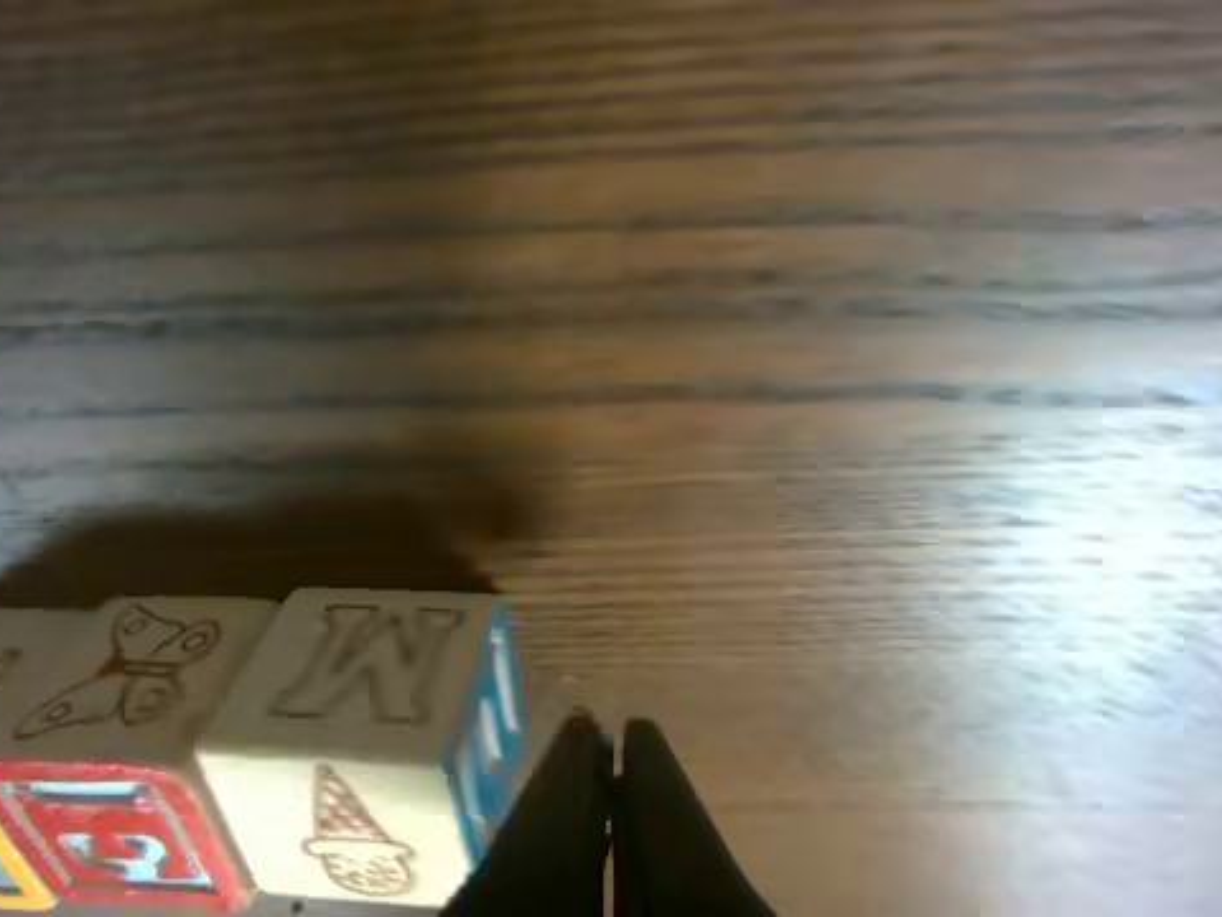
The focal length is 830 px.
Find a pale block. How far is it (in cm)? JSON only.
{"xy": [362, 742], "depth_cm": 9.2}
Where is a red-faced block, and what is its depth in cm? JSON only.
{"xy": [95, 798], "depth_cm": 10.1}
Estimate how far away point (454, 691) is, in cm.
9.7
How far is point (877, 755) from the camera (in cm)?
12.6
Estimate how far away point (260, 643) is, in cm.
10.6
